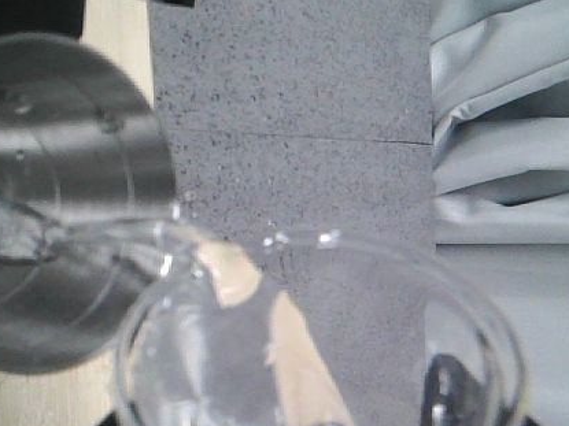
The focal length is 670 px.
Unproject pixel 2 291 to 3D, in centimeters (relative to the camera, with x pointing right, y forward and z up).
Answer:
(-4.4, 10.7, -1.2)

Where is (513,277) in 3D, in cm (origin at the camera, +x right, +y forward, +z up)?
(19.5, 56.4, -5.5)

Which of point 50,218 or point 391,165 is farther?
point 391,165

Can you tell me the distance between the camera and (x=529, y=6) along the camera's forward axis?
1.704 ft

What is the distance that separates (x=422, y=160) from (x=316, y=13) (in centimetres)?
17.5

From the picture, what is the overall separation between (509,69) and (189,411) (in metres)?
0.48

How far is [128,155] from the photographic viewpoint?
11.3 centimetres

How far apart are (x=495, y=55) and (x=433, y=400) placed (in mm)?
478

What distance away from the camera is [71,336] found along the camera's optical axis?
0.10m

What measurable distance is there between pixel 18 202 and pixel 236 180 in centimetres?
24.9

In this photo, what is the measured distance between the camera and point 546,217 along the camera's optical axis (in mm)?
506

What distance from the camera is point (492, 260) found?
1.867 ft

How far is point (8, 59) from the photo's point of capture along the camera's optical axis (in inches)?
3.74

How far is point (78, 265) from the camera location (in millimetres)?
112

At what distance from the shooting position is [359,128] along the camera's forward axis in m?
0.47

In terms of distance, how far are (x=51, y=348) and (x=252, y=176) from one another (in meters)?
0.28

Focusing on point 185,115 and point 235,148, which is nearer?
point 185,115

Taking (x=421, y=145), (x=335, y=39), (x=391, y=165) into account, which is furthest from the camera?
(x=421, y=145)

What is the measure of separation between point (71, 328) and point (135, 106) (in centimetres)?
3.6

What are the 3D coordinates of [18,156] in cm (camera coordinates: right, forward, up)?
(-4.3, 11.1, 0.9)

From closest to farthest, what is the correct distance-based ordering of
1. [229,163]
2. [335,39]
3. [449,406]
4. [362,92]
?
1. [449,406]
2. [229,163]
3. [335,39]
4. [362,92]

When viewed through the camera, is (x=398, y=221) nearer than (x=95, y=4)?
No

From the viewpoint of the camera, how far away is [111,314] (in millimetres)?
110
